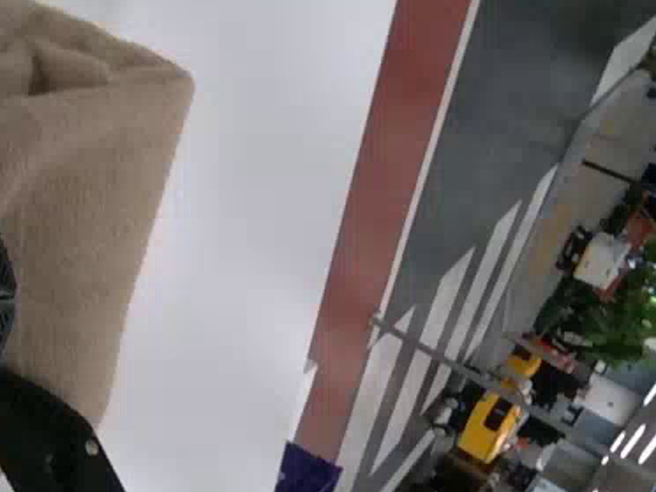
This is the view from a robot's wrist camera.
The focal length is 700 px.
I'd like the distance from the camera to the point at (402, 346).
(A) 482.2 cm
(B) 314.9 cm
A
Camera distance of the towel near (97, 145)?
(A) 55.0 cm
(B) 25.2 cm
B
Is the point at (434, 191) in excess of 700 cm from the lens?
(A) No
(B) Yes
A
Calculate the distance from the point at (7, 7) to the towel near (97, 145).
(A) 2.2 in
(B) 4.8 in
A
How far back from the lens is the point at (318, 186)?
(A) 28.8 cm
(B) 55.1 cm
B
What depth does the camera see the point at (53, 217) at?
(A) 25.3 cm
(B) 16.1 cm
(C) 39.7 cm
A
